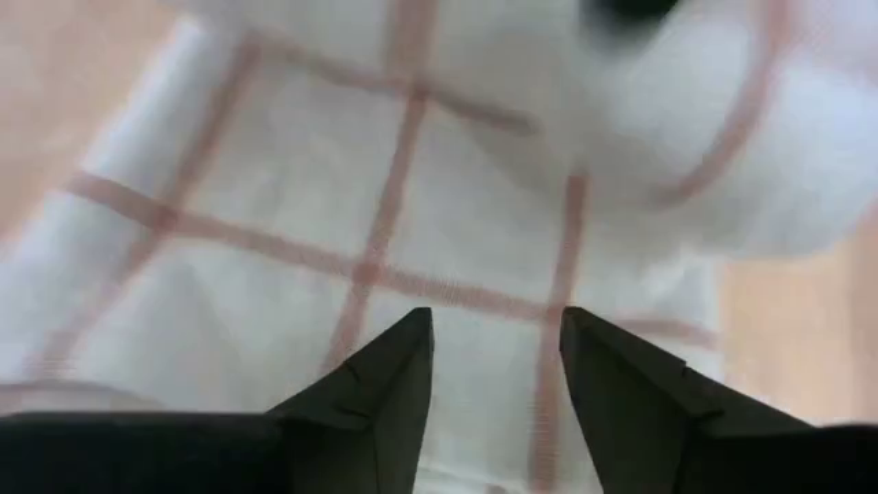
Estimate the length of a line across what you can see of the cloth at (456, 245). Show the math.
Physical size ≈ 26.7 cm
Edges: (14, 244), (814, 247)
Size in the image = sqrt((814 - 14)^2 + (247 - 244)^2) = 800 px
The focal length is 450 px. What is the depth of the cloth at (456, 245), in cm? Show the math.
Depth = focal length * physical size / size in the image = 450 * 26.7 / 800 = 15.0 cm
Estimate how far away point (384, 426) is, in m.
0.063
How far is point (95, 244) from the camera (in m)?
0.132
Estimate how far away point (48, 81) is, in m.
0.147
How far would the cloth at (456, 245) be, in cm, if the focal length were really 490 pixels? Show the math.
Depth = focal length * physical size / size in the image = 490 * 26.7 / 800 = 16.4 cm
